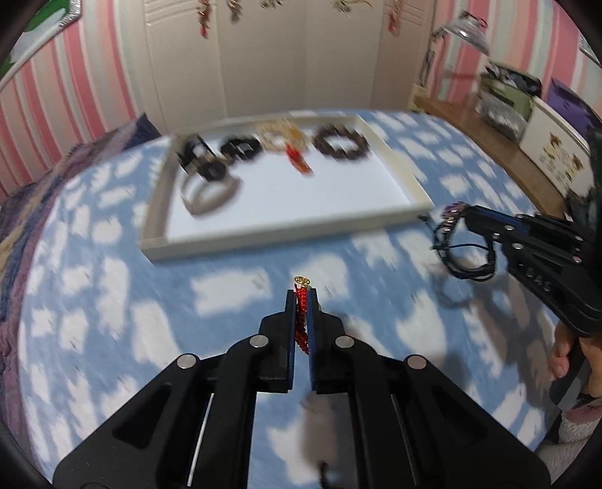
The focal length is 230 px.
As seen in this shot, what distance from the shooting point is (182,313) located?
18.5 cm

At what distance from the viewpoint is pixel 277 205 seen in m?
0.27

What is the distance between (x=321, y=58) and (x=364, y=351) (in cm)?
122.2

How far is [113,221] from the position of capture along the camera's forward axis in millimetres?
241

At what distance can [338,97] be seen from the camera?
42.24 inches

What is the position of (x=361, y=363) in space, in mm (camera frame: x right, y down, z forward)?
(19, 39, 64)

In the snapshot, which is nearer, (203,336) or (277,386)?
(277,386)

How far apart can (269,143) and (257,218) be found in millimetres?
146

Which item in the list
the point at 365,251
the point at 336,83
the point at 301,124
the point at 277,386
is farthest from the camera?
the point at 336,83

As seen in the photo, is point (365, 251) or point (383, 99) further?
point (383, 99)

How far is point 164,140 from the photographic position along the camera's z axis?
364mm

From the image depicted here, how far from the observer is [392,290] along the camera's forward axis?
0.21 meters

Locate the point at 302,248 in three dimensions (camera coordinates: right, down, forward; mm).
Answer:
(1, 8, 234)

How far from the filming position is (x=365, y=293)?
207 mm

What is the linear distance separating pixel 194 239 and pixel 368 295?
16.9cm

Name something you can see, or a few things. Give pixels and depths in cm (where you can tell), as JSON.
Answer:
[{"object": "dark bead bracelet", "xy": [341, 143]}, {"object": "white tray", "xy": [410, 188], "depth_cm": 28.5}, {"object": "silver bangle", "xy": [211, 196]}, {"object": "red tassel", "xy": [298, 161], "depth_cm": 31.2}, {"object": "cloud-print cloth", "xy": [113, 301], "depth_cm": 17.9}, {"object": "gold charm", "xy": [302, 281]}]

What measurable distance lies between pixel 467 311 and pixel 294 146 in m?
0.31

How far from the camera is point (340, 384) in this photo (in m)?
0.06
